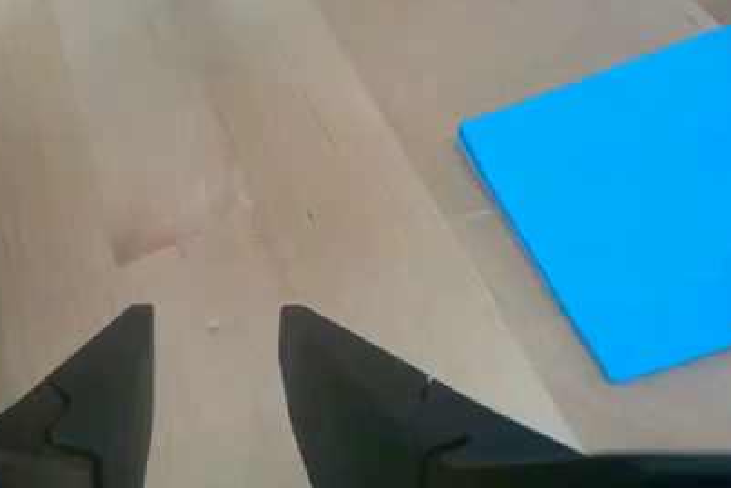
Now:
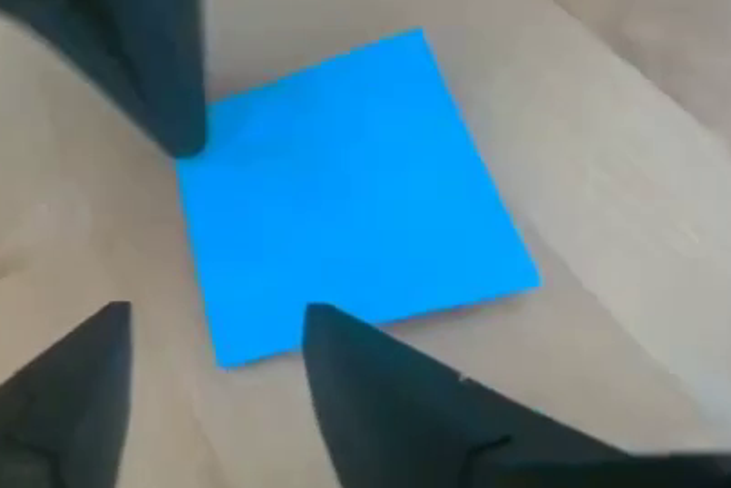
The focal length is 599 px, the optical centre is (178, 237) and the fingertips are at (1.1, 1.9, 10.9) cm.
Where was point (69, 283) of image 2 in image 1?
[226, 268]
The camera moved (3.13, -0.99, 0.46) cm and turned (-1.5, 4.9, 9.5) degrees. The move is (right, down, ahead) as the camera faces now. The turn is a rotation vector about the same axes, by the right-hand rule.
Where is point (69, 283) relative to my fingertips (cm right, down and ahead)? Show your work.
In image 1: (226, 268)
Lens distortion: small
Without the rotation = (226, 268) rotated by (1.5, -4.9, -9.5) degrees = (178, 248)
Disparity in x = 178 - 69 = 109 px
Pixels from centre = 178 - 178 = 0 px
Depth = (focal length * move right - pixels from centre * move ahead) / disparity = (599 * 3.13 - 0 * 0.46) / 109 = (1874.87 - 0) / 109 = 1874.87 / 109 = 17.2 cm
Right of the camera = (x - centre x) * depth / focal length = (69 - 178) * 17.2 / 599 = -3.1 cm
Down from the camera = (y - centre y) * depth / focal length = (283 - 237) * 17.2 / 599 = 1.3 cm
Offset = (right, down, depth) - fingertips = (-3.1, 1.3, 17.2) - (1.1, 1.9, 10.9) = (-4.2, -0.6, 6.3) cm
Would closing now pinch that exact spot? no
